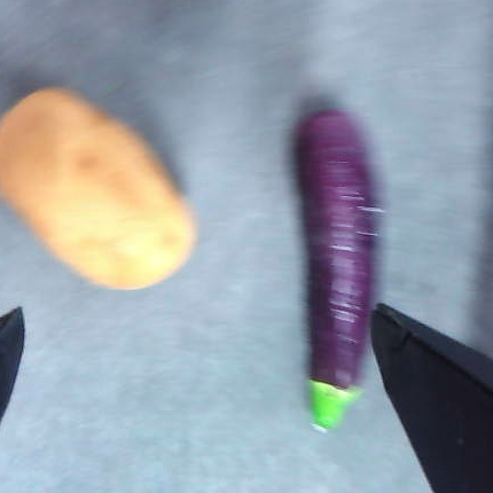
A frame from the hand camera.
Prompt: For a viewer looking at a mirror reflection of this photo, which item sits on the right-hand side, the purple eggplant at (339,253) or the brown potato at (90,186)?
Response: the brown potato

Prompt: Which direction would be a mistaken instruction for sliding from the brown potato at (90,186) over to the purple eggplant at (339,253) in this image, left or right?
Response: left

